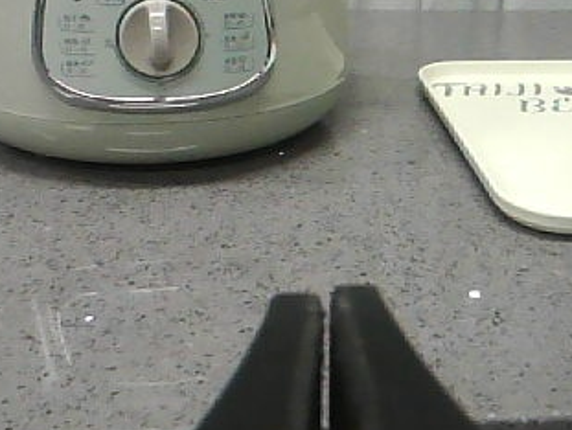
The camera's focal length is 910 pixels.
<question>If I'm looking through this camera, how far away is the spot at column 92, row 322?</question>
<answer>about 37.0 cm</answer>
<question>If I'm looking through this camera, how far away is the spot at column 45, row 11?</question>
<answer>about 44.3 cm</answer>
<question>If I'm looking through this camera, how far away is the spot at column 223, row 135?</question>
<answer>about 48.3 cm</answer>
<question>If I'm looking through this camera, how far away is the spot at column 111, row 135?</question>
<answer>about 46.9 cm</answer>
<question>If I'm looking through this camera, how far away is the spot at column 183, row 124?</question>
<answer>about 46.9 cm</answer>
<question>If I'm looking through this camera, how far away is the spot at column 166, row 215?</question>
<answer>about 45.6 cm</answer>
